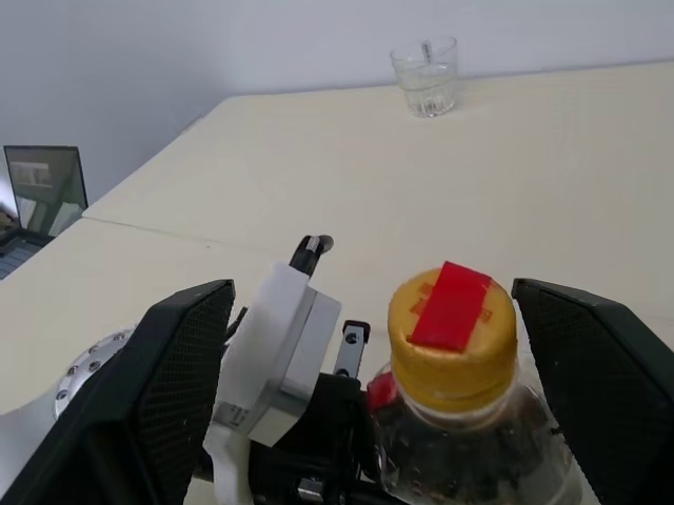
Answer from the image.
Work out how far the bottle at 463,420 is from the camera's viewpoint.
9.7 centimetres
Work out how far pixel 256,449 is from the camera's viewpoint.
14.4 centimetres
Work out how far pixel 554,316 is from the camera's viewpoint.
8.3 centimetres
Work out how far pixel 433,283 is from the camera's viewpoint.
9.6 centimetres
